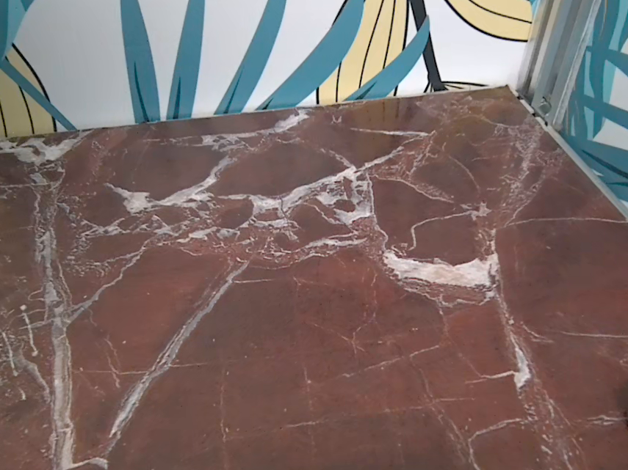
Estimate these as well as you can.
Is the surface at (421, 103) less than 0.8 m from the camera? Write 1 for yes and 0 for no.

1

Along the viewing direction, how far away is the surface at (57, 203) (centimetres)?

Estimated at 33.4 cm.

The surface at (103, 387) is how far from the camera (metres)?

0.229 m or so.

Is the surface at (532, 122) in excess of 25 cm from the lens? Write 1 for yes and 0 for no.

1

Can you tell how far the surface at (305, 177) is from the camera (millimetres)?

I'd say 349 mm.

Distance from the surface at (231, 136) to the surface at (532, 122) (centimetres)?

Estimated: 23.2 cm.

